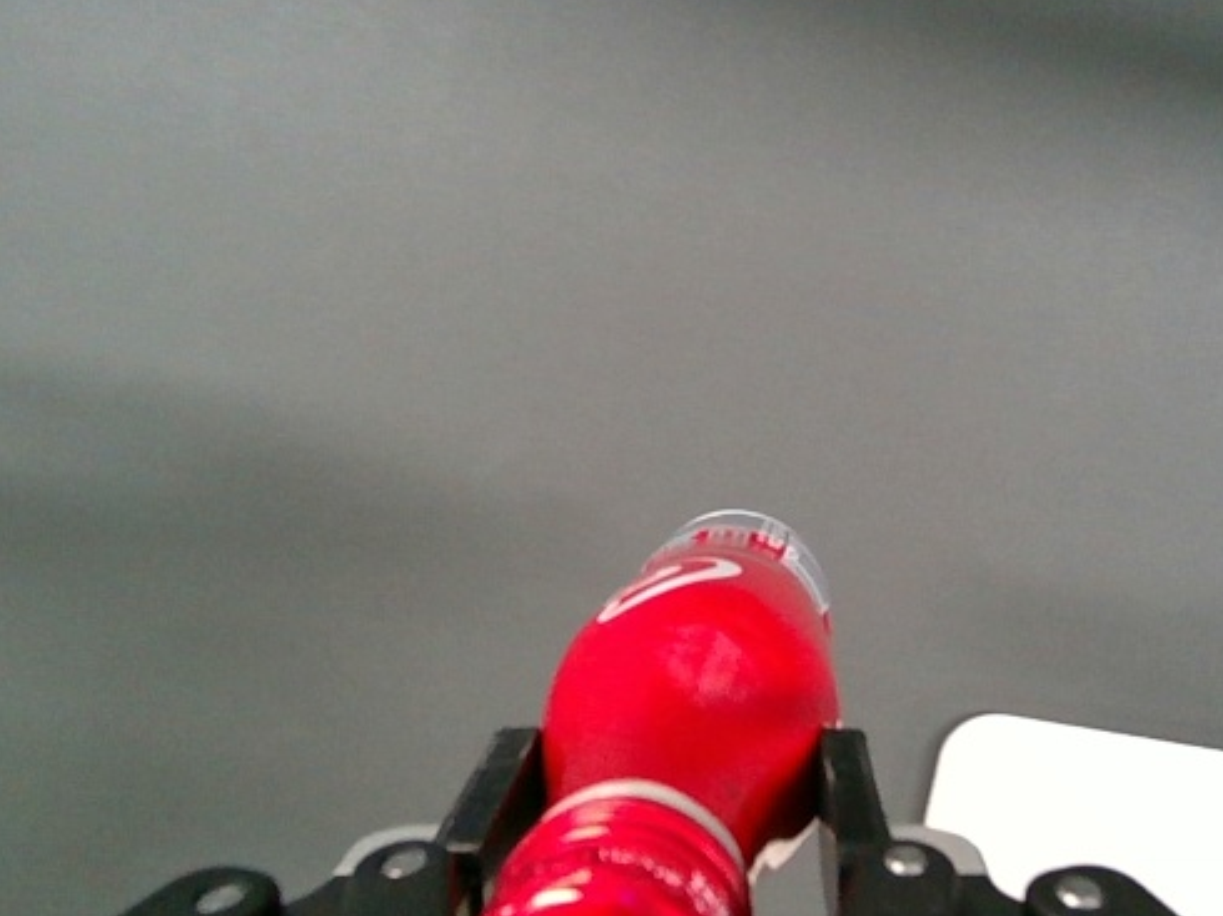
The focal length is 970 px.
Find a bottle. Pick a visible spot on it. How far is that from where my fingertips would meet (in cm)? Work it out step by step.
Where the fingertips would meet: pixel (667, 778), depth ≈ 15.5 cm
Bottle: pixel (692, 707), depth ≈ 14.0 cm
Ahead = object depth − fingertip depth = 14.0 − 15.5 = -1.5 cm
Right of the fingertips ≈ 0.5 cm
Down from the fingertips ≈ -1.6 cm
Distance = √(ahead² + right² + down²) = √((-1.5)² + 0.5² + (-1.6)²) = 2.2 cm
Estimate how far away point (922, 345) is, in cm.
55.4
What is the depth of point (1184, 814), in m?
0.601
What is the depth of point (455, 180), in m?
0.542
